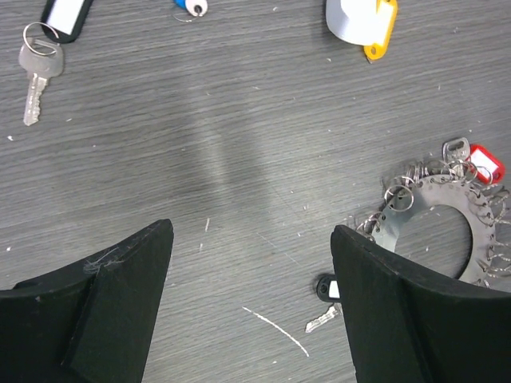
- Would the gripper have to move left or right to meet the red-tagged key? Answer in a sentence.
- To grasp the red-tagged key, the jaws have to slide right.
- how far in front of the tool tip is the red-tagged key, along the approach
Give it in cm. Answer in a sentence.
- Depth-wise, along the approach, the red-tagged key lies in front of the fingers by 11.6 centimetres.
